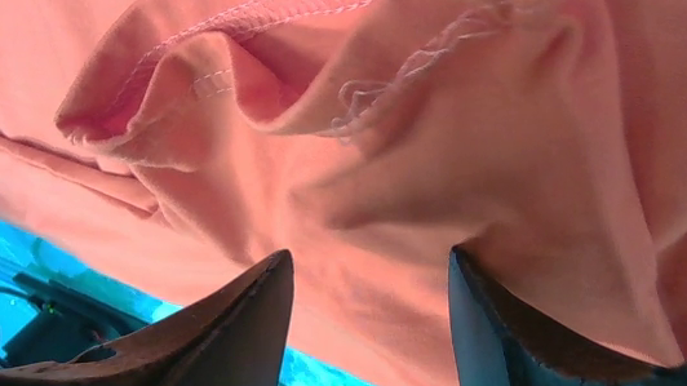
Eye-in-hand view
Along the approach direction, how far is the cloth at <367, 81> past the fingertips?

Looks like 0.8 cm.

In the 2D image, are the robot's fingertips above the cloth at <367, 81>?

No.

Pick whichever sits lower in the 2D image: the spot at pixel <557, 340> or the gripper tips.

The spot at pixel <557, 340> is lower in the 2D image.

